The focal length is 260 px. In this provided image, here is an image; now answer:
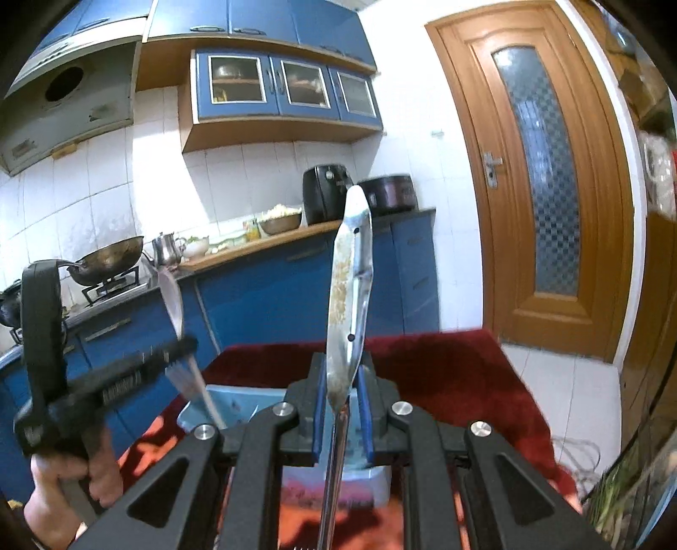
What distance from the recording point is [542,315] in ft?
3.42

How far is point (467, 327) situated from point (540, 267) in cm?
59.4

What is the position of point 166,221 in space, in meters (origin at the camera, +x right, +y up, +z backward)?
(-0.763, 0.320, -0.933)

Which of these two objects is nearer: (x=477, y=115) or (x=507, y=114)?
(x=507, y=114)

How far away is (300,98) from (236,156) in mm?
431

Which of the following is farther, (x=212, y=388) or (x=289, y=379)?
(x=289, y=379)

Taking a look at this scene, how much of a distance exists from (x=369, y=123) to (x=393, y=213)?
573mm

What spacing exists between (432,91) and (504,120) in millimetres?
440

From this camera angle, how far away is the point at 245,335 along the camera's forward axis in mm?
737

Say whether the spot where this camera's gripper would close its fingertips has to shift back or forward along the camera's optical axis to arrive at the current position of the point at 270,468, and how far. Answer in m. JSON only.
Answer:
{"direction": "back", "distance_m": 0.075}

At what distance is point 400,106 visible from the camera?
3.986 ft

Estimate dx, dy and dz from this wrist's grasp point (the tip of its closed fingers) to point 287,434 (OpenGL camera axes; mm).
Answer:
(-17, -8, 57)

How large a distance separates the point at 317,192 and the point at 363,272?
1.12m

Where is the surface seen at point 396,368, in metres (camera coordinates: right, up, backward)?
(0.090, -0.118, -0.392)

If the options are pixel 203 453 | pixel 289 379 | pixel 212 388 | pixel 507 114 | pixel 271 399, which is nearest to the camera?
pixel 203 453

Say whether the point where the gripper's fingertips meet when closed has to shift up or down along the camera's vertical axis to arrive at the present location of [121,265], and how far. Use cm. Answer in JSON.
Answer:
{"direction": "up", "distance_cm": 12.5}

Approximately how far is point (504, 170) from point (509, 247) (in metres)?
0.40

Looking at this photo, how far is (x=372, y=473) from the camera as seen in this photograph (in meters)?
0.16

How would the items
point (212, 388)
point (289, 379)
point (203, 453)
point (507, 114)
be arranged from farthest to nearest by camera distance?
point (507, 114) > point (289, 379) > point (212, 388) > point (203, 453)

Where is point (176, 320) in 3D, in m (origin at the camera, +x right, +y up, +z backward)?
(-0.145, -0.024, -0.199)

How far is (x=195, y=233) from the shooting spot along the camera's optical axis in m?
1.03

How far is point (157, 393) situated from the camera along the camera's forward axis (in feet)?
1.83

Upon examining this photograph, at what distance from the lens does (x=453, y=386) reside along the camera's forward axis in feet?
1.03

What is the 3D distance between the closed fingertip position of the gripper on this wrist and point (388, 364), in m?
0.30

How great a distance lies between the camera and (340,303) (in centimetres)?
12.2

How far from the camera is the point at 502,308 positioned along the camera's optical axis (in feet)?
4.05

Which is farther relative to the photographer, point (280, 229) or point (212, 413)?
point (280, 229)
